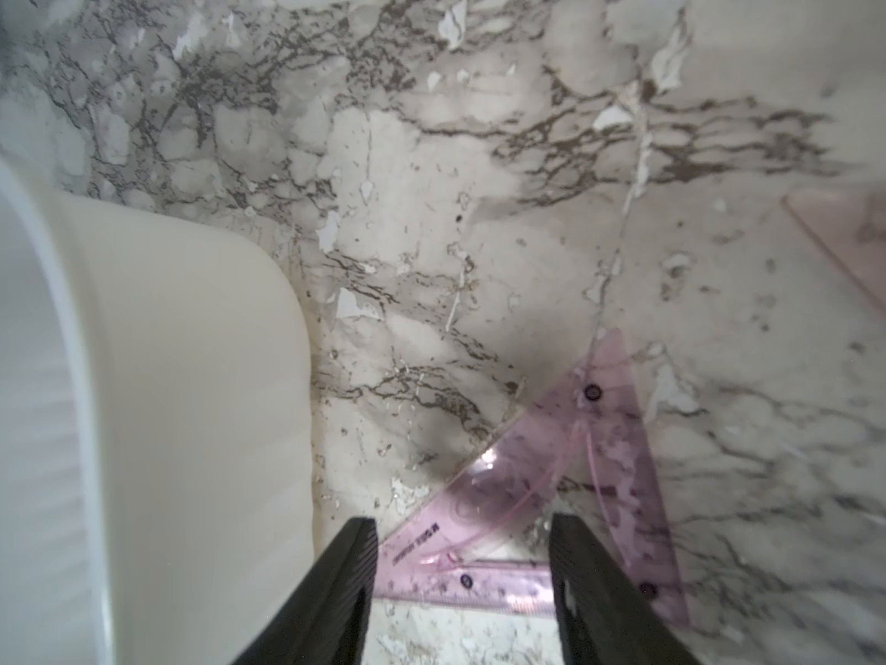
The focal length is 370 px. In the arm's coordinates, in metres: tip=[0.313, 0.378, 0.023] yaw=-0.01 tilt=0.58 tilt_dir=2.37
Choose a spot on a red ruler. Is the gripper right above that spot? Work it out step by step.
Red ruler: pixel (585, 419)
Where the gripper would land: (477, 512)
Error right in the image ≈ 0.029 m
Error up in the image ≈ 0.030 m
Image right, in the arm's axes = (cos(yaw), sin(yaw)) = (cos(-0.01), sin(-0.01)) = (1.000, -0.010)
Image up, in the arm's axes = (-sin(yaw), cos(yaw)) = (0.010, 1.000)
Move = error right · image right + error up · image up = 0.029 · (1.000, -0.010) + 0.030 · (0.010, 1.000) = (0.029, 0.030) m
Goal = tip + move = (0.313, 0.378) + (0.029, 0.030) = (0.342, 0.408) m
Distance to move = √(0.029² + 0.030²) = 0.042 m
Lined up (within 0.02 m)? 0.042 ≥ 0.02, so no
